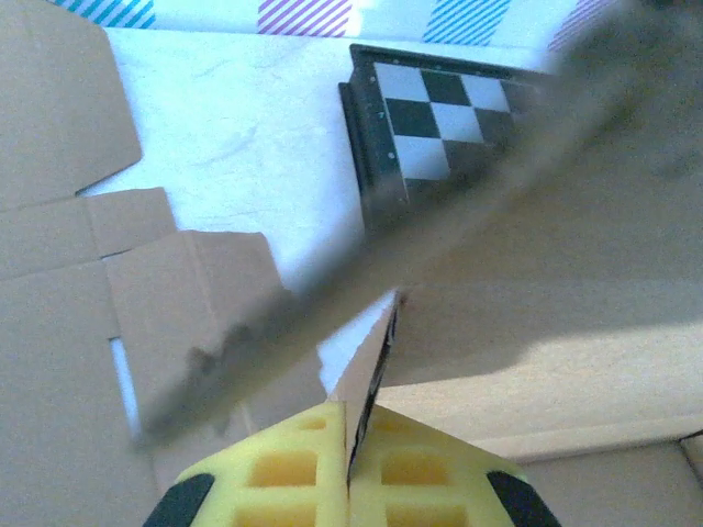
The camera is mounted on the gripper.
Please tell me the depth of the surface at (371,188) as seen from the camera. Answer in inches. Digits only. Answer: 13
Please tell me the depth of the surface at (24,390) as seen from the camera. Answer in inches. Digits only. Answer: 9
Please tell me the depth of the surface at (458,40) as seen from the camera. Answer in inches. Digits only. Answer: 19
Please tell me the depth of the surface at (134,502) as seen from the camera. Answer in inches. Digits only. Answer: 8
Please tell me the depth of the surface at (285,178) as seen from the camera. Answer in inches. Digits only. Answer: 13
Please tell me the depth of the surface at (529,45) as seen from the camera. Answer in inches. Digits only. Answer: 20
